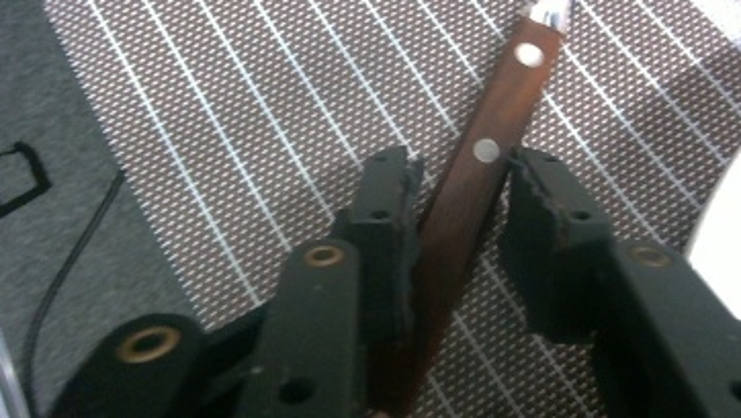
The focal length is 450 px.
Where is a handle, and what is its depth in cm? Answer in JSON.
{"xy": [471, 179], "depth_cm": 9.4}
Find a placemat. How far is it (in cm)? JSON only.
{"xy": [283, 50], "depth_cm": 11.6}
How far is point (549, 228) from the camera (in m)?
0.075
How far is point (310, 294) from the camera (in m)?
0.060
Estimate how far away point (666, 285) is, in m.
0.061
